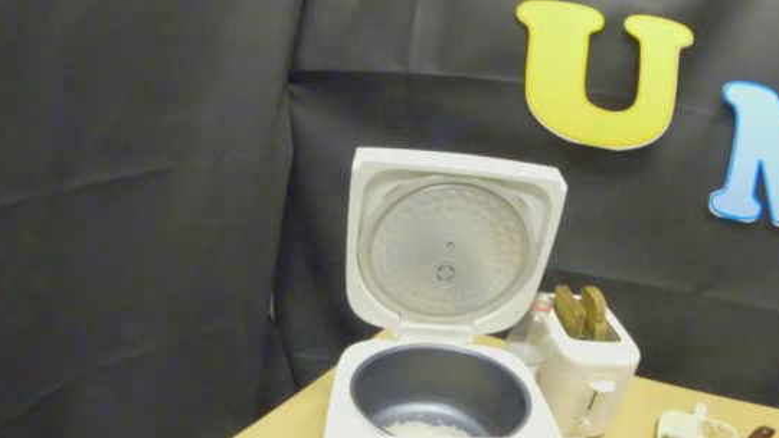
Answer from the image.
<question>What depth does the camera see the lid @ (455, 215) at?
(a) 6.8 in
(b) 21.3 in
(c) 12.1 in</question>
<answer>b</answer>
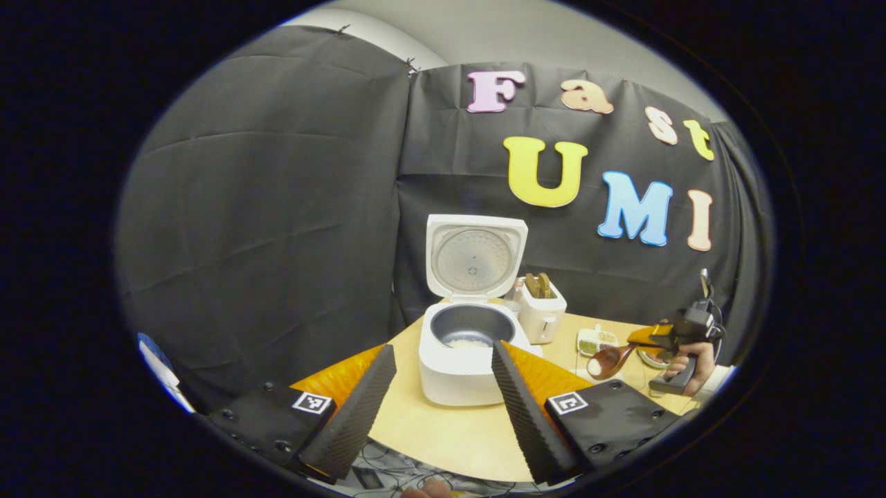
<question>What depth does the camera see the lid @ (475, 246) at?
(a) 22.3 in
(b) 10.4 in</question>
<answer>a</answer>
